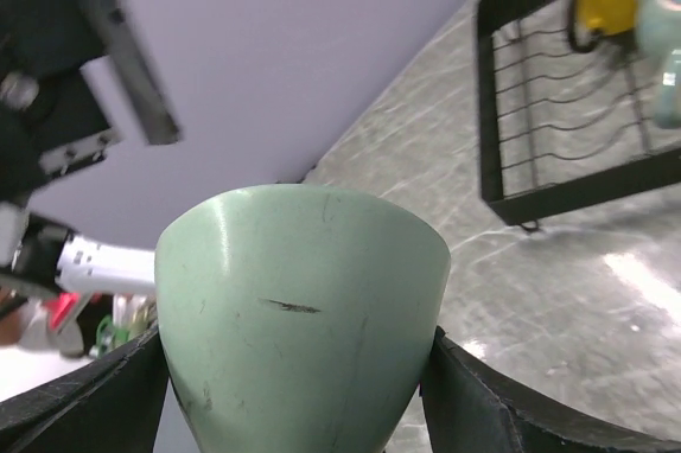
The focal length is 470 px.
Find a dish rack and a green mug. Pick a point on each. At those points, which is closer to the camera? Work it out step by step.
Dish rack: at (571, 141), depth: about 45.2 cm
Green mug: at (299, 292), depth: about 10.2 cm
Comparison: 10.2 < 45.2
Answer: green mug
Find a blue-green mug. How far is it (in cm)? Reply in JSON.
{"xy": [659, 19], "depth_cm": 33.8}
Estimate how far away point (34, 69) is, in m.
0.242
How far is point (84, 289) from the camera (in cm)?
58.7
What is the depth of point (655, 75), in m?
0.413
